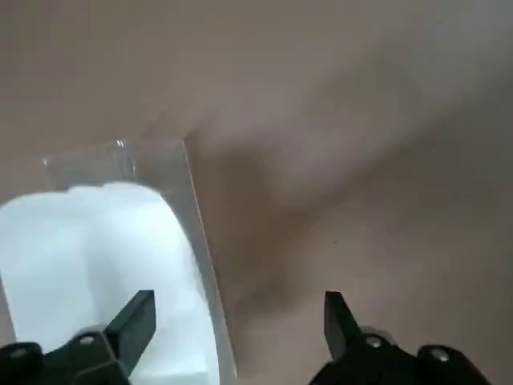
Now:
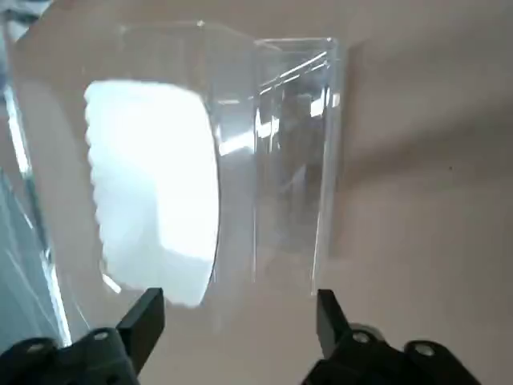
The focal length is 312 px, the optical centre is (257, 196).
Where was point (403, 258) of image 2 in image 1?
[322, 353]
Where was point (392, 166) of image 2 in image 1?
[272, 247]
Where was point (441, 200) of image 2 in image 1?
[338, 275]
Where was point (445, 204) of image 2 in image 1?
[343, 278]
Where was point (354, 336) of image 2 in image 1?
on the gripper
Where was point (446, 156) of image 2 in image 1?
[324, 224]
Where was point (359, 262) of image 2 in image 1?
[275, 369]
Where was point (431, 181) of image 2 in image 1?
[319, 255]
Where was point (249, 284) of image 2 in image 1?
out of view
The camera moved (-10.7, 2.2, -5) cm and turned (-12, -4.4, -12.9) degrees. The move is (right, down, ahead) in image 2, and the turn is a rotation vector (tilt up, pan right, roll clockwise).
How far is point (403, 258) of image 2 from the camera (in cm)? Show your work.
Same point in image 1: (322, 353)
Lens distortion: small
Corrected for the turn = (322, 353) rotated by (12, 4.4, 12.9) degrees = (313, 292)
Shift in x = 313 − 403 = -90 px
Pixels from centre = 313 − 257 = 56 px
Depth = (focal length × move right − pixels from centre × move ahead) / shift = (312 × (-10.7) − 56 × (-5)) / (-90) = (-3338.4 − (-280)) / (-90) = -3058.4 / (-90) = 34.0 cm
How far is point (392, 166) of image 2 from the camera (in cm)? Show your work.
Same point in image 1: (272, 247)
Lens distortion: small
Corrected for the turn = (272, 247) rotated by (12, 4.4, 12.9) degrees = (291, 187)
Shift in x = 291 − 392 = -101 px
Pixels from centre = 291 − 257 = 34 px
Depth = (focal length × move right − pixels from centre × move ahead) / shift = (312 × (-10.7) − 34 × (-5)) / (-101) = (-3338.4 − (-170)) / (-101) = -3168.4 / (-101) = 31.4 cm
